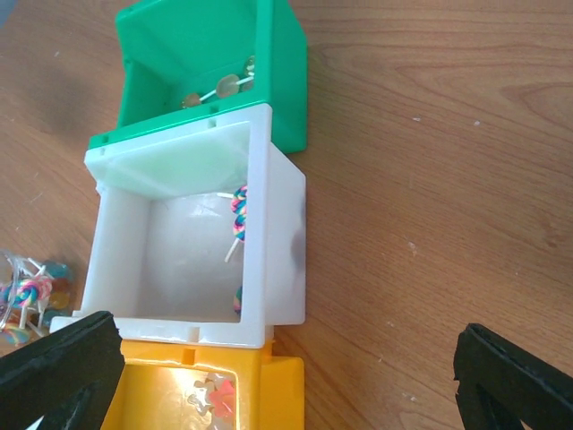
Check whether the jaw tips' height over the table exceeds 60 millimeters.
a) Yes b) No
a
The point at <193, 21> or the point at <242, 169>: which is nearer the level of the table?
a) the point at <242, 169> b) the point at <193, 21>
a
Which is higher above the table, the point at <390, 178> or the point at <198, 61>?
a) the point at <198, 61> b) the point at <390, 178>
a
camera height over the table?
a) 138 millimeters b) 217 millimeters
b
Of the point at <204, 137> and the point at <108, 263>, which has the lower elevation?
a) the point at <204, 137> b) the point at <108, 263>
b
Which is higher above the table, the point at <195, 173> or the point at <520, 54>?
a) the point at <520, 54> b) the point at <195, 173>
b
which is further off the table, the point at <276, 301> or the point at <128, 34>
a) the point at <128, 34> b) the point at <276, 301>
a
